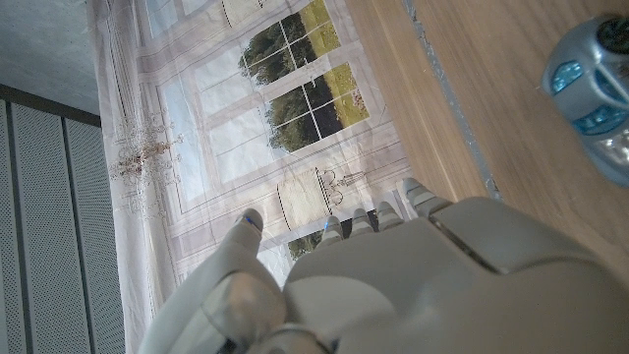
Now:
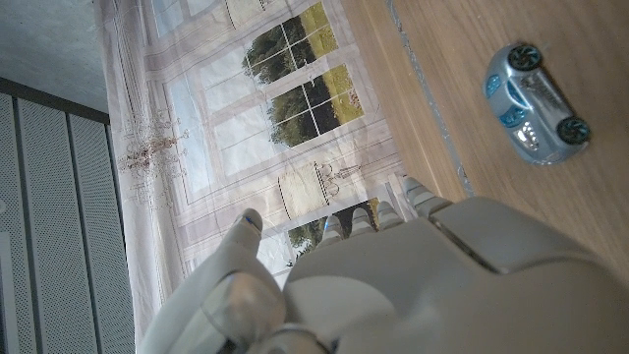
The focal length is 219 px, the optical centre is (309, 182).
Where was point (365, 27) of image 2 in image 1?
[370, 21]
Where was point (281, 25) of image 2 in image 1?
[280, 22]
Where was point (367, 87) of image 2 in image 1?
[372, 86]
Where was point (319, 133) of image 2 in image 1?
[321, 137]
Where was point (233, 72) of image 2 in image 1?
[229, 73]
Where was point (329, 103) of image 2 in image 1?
[331, 105]
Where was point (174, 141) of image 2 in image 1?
[168, 146]
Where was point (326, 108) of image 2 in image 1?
[328, 110]
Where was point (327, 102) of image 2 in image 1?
[329, 104]
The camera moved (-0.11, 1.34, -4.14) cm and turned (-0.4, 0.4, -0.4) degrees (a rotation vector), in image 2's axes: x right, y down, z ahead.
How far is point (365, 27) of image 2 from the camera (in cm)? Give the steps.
In image 1: (370, 21)
Lens distortion: small, but non-square pixels can throw off triangulation
Estimated depth ≈ 46.3 cm
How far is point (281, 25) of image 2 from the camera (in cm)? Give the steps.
In image 1: (280, 22)
Lens distortion: small, but non-square pixels can throw off triangulation
Estimated depth ≈ 65.4 cm
